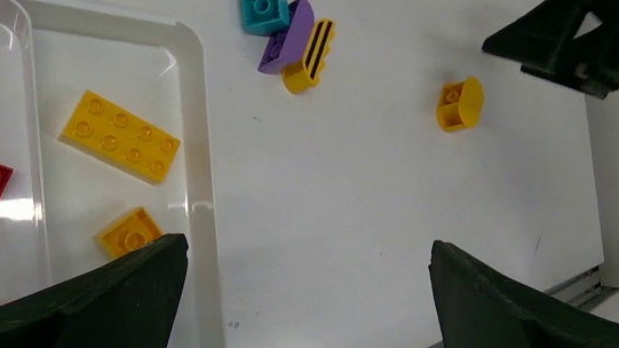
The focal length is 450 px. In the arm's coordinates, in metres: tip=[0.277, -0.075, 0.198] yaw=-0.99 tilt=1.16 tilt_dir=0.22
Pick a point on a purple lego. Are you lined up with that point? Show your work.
Purple lego: at (287, 34)
Where the gripper would land, going straight down: (137, 254)
Error right in the image ≈ 0.092 m
Error up in the image ≈ 0.171 m
Image right, in the arm's axes = (cos(yaw), sin(yaw)) = (cos(-0.99), sin(-0.99)) = (0.549, -0.836)
Image up, in the arm's axes = (-sin(yaw), cos(yaw)) = (0.836, 0.549)
Move = error right × image right + error up × image up = 0.092 × (0.549, -0.836) + 0.171 × (0.836, 0.549) = (0.193, 0.017) m
Target = tip + move = (0.277, -0.075) + (0.193, 0.017) = (0.470, -0.058) m
Distance to move = √(0.193² + 0.017²) = 0.194 m
Lined up (within 0.02 m)? 0.194 ≥ 0.02, so no
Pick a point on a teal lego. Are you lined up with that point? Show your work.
Teal lego: at (264, 7)
Where the gripper would land, going straight down: (137, 254)
Error right in the image ≈ 0.078 m
Error up in the image ≈ 0.195 m
Image right, in the arm's axes = (cos(yaw), sin(yaw)) = (cos(-0.99), sin(-0.99)) = (0.549, -0.836)
Image up, in the arm's axes = (-sin(yaw), cos(yaw)) = (0.836, 0.549)
Move = error right × image right + error up × image up = 0.078 × (0.549, -0.836) + 0.195 × (0.836, 0.549) = (0.206, 0.042) m
Target = tip + move = (0.277, -0.075) + (0.206, 0.042) = (0.483, -0.033) m
Distance to move = √(0.206² + 0.042²) = 0.210 m
Lined up (within 0.02 m)? 0.210 ≥ 0.02, so no
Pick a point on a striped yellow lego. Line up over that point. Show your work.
Striped yellow lego: at (310, 54)
Where the gripper would land, going straight down: (137, 254)
Error right in the image ≈ 0.115 m
Error up in the image ≈ 0.163 m
Image right, in the arm's axes = (cos(yaw), sin(yaw)) = (cos(-0.99), sin(-0.99)) = (0.549, -0.836)
Image up, in the arm's axes = (-sin(yaw), cos(yaw)) = (0.836, 0.549)
Move = error right × image right + error up × image up = 0.115 × (0.549, -0.836) + 0.163 × (0.836, 0.549) = (0.199, -0.007) m
Target = tip + move = (0.277, -0.075) + (0.199, -0.007) = (0.476, -0.082) m
Distance to move = √(0.199² + (-0.007)²) = 0.199 m
Lined up before moving (within 0.02 m)? 0.199 ≥ 0.02, so no
